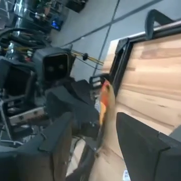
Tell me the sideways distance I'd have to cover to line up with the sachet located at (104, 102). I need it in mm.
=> 13 mm to the right
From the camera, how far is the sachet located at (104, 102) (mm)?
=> 163 mm
